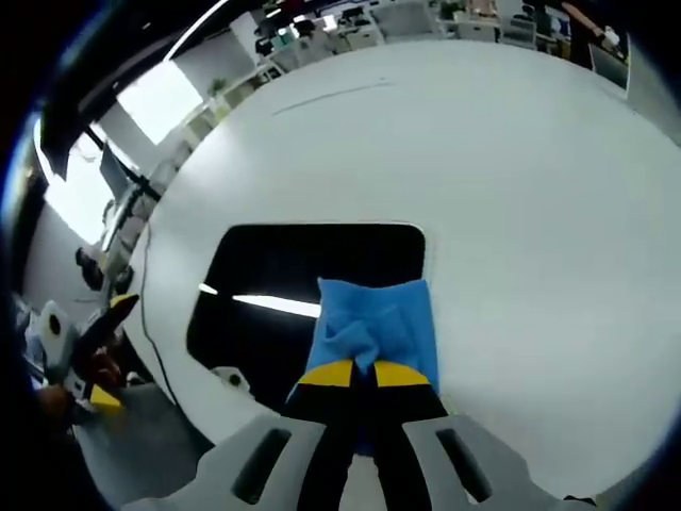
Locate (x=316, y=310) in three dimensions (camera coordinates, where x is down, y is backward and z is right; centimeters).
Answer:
(3.5, -15.4, -2.5)

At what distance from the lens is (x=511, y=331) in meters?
0.11

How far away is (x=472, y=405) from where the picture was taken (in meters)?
0.10

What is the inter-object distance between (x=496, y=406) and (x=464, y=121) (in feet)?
0.93

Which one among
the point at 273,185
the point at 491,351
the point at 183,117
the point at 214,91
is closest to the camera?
the point at 491,351

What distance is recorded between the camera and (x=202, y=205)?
0.32 m

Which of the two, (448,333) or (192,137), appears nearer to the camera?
(448,333)

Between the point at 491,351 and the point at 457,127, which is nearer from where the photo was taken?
the point at 491,351

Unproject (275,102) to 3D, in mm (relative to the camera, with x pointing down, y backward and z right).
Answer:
(-441, -485, -214)

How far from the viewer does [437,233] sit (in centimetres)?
15.6

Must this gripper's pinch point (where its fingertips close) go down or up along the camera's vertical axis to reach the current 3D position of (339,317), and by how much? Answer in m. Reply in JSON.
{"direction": "up", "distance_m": 0.025}

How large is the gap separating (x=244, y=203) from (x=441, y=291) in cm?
25.3

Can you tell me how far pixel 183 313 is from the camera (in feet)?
0.71

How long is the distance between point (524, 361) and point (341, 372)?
0.11m

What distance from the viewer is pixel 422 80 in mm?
294

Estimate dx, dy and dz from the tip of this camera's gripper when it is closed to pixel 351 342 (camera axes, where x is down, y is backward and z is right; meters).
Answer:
(-0.016, 0.023, -0.011)

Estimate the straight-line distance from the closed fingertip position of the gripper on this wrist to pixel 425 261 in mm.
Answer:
68

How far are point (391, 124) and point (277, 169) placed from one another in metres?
0.16

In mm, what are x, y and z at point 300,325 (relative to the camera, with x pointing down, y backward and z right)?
(46, -153, -37)

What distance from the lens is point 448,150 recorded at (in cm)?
19.1

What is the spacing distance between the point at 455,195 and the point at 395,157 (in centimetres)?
7.9

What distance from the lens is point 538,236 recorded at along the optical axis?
0.413 feet

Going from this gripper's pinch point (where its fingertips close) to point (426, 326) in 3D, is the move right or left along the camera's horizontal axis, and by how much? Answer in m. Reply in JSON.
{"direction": "right", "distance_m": 0.030}

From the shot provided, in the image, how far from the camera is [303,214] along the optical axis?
21.1cm

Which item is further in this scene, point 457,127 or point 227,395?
point 457,127

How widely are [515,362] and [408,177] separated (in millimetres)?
173

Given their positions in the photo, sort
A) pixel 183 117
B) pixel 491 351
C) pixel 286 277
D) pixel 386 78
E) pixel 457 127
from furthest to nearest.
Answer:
pixel 183 117
pixel 386 78
pixel 457 127
pixel 286 277
pixel 491 351
